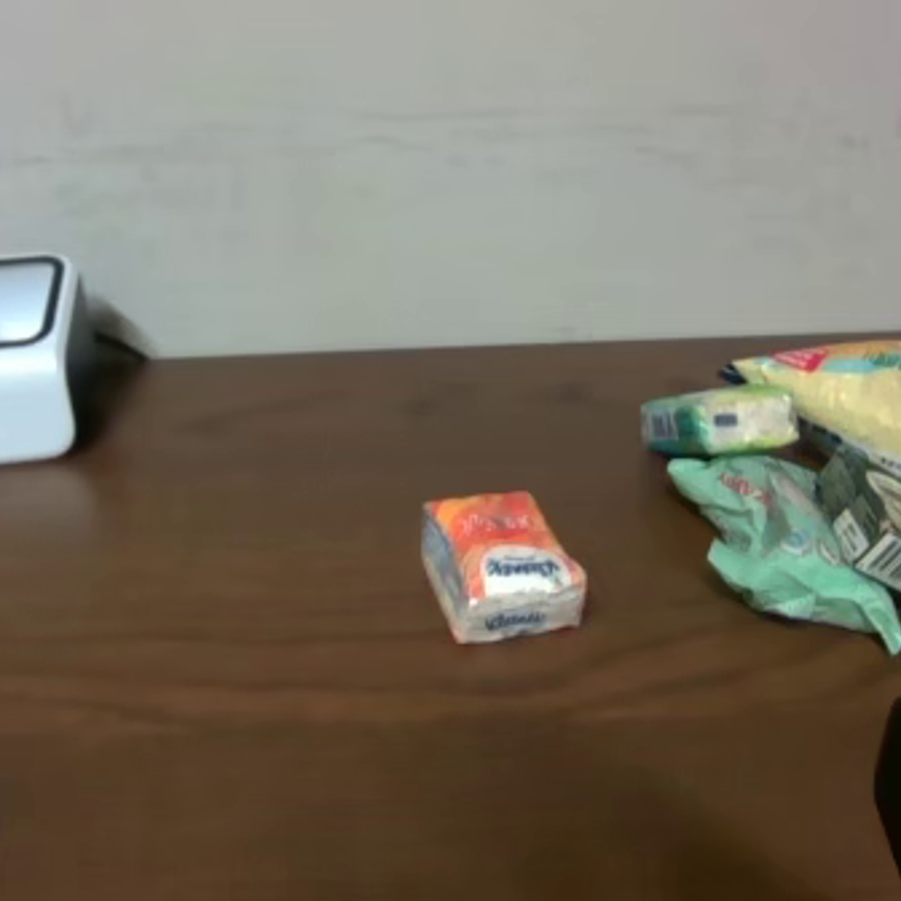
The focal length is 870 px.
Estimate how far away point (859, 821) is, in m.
0.277
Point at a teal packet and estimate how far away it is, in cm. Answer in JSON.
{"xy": [776, 559], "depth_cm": 36.5}
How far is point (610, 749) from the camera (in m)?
0.308
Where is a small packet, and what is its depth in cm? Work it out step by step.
Pixel: (508, 577)
Opposite edges: (431, 577), (563, 553)
Size in the image = √((563 - 431)² + (577 - 553)²) = 134 px
Real size ≈ 5.8 cm
Depth = focal length × real size / size in the image = 870 × 5.8 / 134 = 37.7 cm
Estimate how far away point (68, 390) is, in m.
0.473
